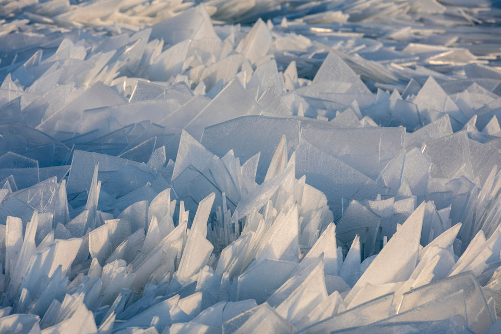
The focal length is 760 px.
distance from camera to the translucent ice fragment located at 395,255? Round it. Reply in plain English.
Roughly 9 feet.
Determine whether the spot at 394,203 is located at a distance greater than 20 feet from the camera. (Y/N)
N
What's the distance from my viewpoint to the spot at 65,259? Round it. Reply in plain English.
Close to 9 feet.
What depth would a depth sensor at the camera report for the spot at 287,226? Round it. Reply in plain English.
Around 9 feet.
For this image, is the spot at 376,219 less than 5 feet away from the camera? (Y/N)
N
